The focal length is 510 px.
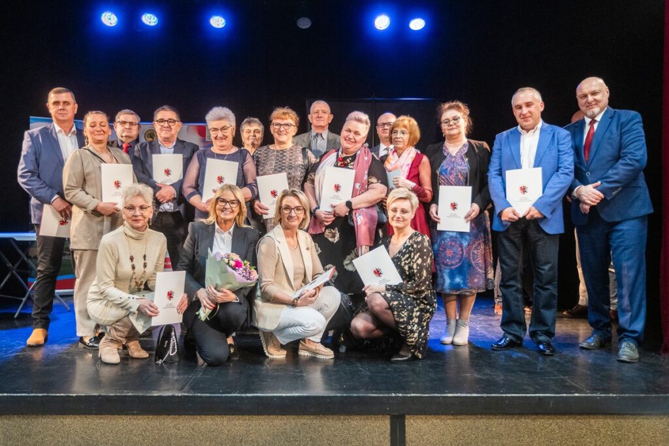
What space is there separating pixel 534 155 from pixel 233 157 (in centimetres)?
214

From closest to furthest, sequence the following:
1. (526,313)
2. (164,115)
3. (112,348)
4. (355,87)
(112,348) → (164,115) → (526,313) → (355,87)

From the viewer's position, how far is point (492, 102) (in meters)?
6.31

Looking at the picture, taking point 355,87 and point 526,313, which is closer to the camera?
point 526,313

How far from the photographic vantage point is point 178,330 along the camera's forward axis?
4418 mm

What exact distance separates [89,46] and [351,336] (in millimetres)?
5059

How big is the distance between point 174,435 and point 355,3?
5.25 m

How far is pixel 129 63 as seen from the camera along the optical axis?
6.34 metres

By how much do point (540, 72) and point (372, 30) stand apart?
2072mm

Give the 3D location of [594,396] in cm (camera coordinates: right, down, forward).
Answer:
(129, 86, 252)

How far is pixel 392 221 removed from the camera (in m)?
3.28

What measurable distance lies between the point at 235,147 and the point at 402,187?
1313mm

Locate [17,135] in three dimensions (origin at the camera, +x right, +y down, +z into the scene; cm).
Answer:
(-378, -104, 606)

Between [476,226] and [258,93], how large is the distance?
3.84 meters

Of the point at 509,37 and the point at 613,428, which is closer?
the point at 613,428

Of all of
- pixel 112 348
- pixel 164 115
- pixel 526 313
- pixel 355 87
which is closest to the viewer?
pixel 112 348

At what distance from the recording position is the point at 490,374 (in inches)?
114

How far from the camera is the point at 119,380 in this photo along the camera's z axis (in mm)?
2779

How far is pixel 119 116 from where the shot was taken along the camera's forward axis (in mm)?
3818

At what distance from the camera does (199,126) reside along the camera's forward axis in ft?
21.7

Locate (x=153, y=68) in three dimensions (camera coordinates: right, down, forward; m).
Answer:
(-2.27, -1.94, 6.37)

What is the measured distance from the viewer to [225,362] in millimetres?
3166

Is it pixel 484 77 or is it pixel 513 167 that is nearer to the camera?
pixel 513 167
